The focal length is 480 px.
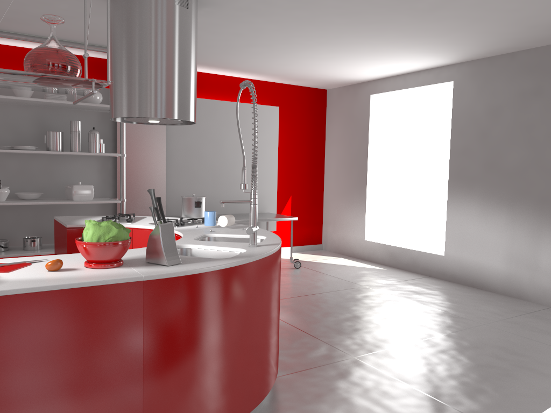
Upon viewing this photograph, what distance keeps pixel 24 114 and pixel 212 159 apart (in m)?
2.26

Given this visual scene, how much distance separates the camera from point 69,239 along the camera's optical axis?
3.40m

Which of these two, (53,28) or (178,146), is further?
(178,146)

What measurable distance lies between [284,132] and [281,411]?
5210 mm

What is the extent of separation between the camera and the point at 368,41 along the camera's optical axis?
15.6ft

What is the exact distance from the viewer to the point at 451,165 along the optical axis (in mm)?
5709

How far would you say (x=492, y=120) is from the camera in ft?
17.2

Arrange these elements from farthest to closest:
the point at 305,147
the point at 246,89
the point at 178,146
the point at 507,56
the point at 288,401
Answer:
1. the point at 305,147
2. the point at 246,89
3. the point at 178,146
4. the point at 507,56
5. the point at 288,401

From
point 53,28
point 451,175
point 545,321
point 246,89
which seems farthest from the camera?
point 246,89

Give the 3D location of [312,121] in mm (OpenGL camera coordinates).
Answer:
(593, 1351, -7560)

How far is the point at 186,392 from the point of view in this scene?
80.1 inches

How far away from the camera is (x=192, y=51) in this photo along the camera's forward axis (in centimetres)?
354

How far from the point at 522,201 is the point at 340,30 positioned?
260 centimetres

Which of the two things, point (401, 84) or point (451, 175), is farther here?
point (401, 84)

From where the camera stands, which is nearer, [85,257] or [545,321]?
[85,257]

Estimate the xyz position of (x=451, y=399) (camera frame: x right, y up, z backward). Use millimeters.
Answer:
(1021, -1122, -2774)

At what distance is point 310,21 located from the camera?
4156 millimetres

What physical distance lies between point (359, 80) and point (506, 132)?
2356mm

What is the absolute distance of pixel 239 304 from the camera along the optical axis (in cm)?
224

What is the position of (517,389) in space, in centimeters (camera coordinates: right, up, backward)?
(149, -112, -293)

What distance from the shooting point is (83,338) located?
1.77 m

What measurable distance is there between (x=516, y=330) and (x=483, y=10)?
264cm

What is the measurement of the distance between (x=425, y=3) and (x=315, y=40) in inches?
53.4
